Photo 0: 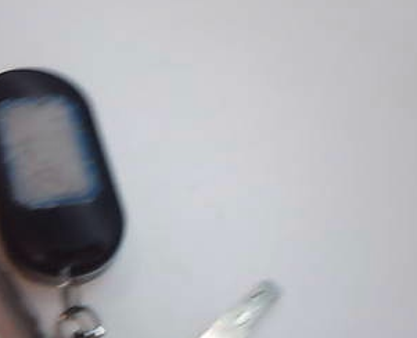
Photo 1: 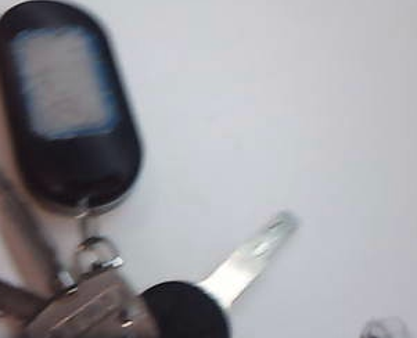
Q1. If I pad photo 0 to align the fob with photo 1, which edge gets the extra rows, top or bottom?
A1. Bottom

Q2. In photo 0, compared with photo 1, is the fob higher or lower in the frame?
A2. Lower

